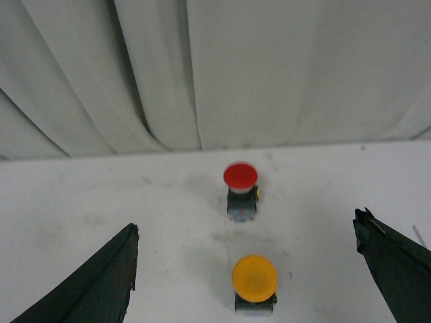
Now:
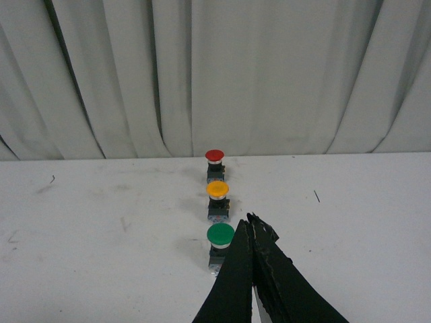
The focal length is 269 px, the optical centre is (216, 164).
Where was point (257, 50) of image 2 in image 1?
out of view
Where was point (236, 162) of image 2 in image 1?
[271, 161]
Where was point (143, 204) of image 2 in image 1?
hidden
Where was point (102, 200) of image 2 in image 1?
[60, 247]
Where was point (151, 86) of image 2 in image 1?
[111, 45]
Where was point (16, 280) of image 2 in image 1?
out of view
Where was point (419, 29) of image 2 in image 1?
out of view
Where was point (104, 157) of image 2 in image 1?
[67, 155]
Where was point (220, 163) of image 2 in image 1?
[251, 189]
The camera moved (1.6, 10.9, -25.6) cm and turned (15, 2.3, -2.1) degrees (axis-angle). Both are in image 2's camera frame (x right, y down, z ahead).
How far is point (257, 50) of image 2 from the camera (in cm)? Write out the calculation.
In image 1: out of view, so can't triangulate
Depth by eye: about 51.3 cm
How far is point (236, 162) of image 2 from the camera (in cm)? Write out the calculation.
In image 1: (271, 161)
Lens distortion: small
With the camera's turn undone = (271, 161) rotated by (-15, -2.3, 2.1) degrees = (260, 235)
Parallax in y = 235 - 162 = 73 px
Pixels from centre = 235 - 164 = 71 px
Depth = (focal length * move down - pixels from centre * move ahead) / parallax = (269 * 10.9 - 71 * (-25.6)) / 73 = (2932.1 - (-1817.6)) / 73 = 4749.7 / 73 = 65.1 cm
